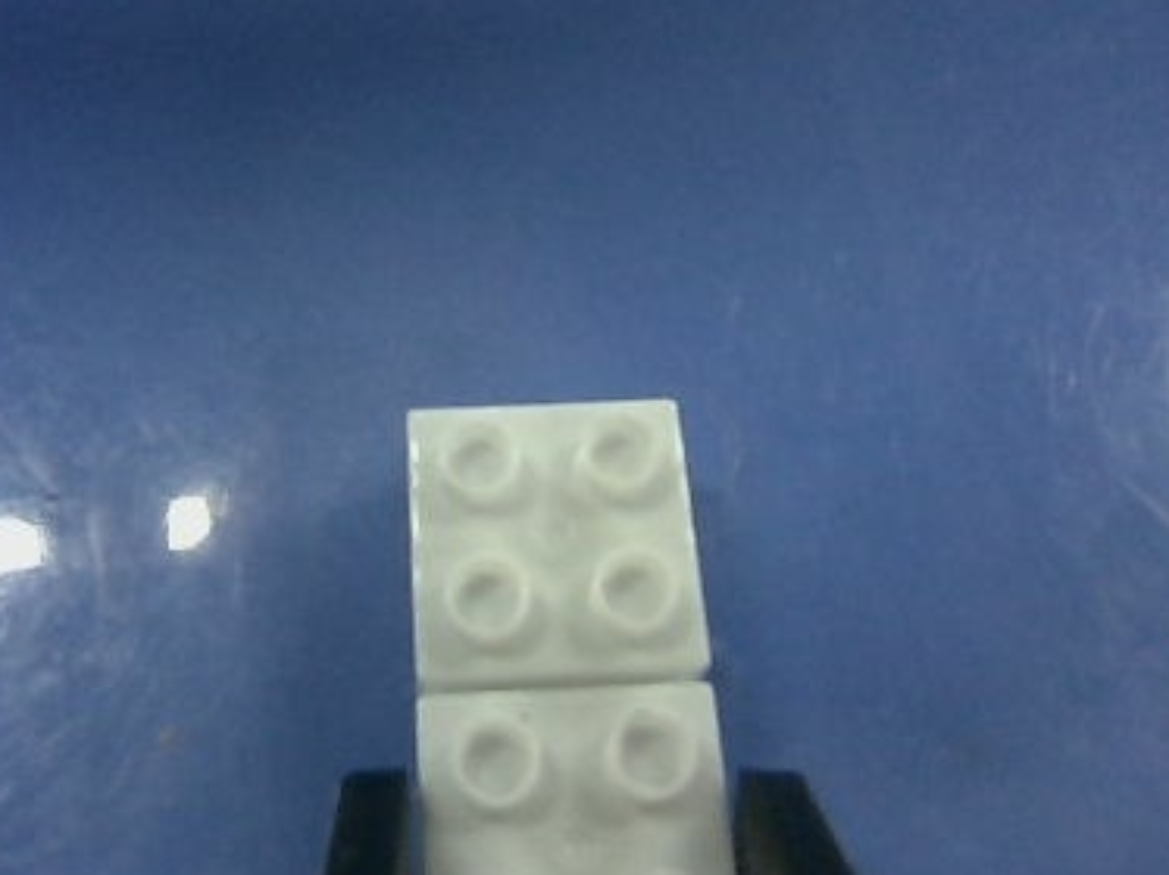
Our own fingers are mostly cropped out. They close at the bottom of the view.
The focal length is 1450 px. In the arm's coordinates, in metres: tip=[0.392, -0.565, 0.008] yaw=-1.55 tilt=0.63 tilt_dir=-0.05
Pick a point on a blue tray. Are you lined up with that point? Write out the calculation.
Blue tray: pixel (170, 42)
Going straight down, the gripper lands at: (572, 860)
Offset right in the image ~ -0.055 m
Offset up in the image ~ 0.119 m
Image right, in the arm's axes = (cos(yaw), sin(yaw)) = (cos(-1.55), sin(-1.55)) = (0.021, -1.000)
Image up, in the arm's axes = (-sin(yaw), cos(yaw)) = (1.000, 0.021)
Move = offset right * image right + offset up * image up = -0.055 * (0.021, -1.000) + 0.119 * (1.000, 0.021) = (0.118, 0.057) m
Goal = tip + move = (0.392, -0.565) + (0.118, 0.057) = (0.510, -0.508) m
Distance to move = sqrt(0.118**2 + 0.057**2) = 0.131 m
Lined up (within 0.02 m)? 0.131 >= 0.02, so no
